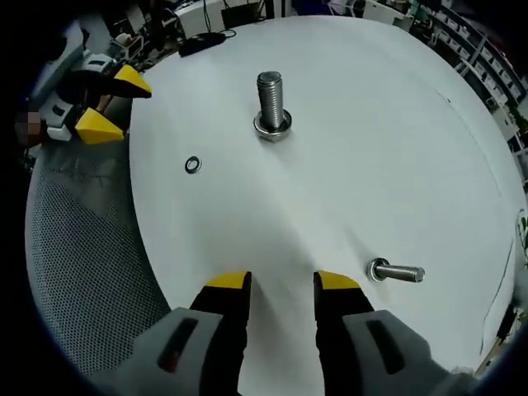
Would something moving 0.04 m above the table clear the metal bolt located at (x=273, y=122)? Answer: No
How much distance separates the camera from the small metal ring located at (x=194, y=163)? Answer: 0.168 m
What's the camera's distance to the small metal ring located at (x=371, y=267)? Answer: 0.123 m
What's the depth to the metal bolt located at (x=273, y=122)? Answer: 0.146 m
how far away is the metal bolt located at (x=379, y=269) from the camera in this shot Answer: 0.113 m
